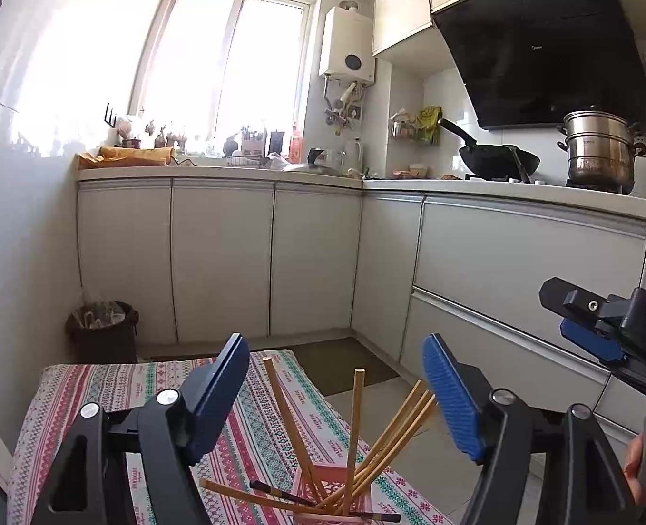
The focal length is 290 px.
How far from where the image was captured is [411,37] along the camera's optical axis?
3.490ft

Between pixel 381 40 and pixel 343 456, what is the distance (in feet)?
5.743

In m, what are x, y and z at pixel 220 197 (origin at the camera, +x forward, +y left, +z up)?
(0.984, 0.363, 0.230)

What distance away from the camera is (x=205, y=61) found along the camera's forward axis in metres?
1.360

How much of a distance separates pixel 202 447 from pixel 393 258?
102.6 centimetres

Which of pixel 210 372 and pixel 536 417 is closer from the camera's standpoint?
pixel 536 417

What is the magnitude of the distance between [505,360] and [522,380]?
7.2 centimetres

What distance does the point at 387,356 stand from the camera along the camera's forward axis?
3.559 ft

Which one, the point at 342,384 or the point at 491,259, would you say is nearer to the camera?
the point at 491,259

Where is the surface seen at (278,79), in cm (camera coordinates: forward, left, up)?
(155.1, 28.7, 113.0)

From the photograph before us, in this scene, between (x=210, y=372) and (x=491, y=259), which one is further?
(x=491, y=259)

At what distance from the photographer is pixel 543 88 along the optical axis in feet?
2.429

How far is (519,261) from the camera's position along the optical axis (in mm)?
585

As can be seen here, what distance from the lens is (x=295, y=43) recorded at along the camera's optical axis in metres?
1.532

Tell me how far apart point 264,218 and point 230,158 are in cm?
58.3

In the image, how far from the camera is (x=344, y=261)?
1.240 m

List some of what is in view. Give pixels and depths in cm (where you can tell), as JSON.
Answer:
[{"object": "dark chopstick", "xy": [270, 490]}, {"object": "black wok", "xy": [500, 160], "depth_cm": 78.4}, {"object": "striped patterned tablecloth", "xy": [99, 395]}, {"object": "dark waste bin", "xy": [103, 334], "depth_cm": 68.2}, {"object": "steel pot", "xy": [599, 153]}]

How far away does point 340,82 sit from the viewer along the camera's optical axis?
1537 millimetres
